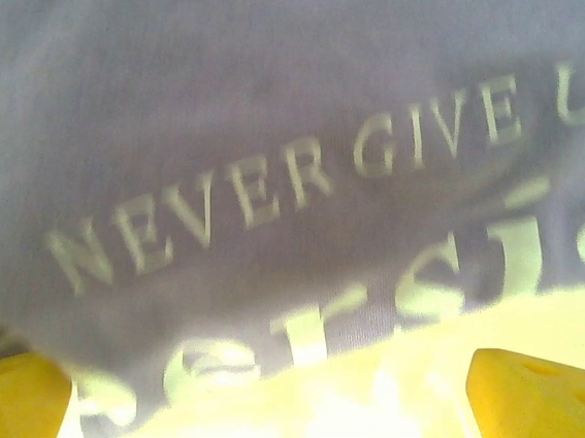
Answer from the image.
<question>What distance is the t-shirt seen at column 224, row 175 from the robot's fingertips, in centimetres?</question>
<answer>4.9 cm</answer>
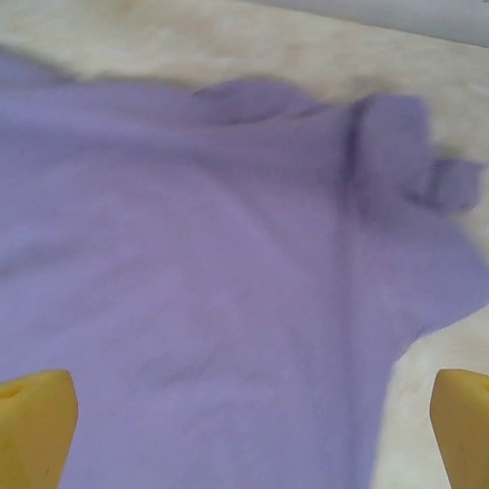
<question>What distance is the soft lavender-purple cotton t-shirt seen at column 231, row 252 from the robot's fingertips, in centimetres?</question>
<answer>22.7 cm</answer>
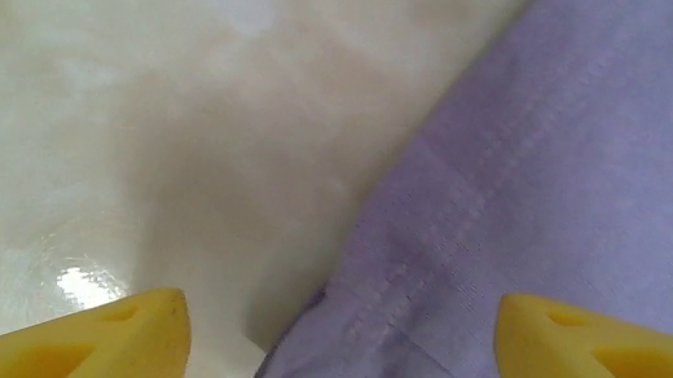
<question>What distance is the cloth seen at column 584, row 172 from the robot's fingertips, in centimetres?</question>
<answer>6.7 cm</answer>
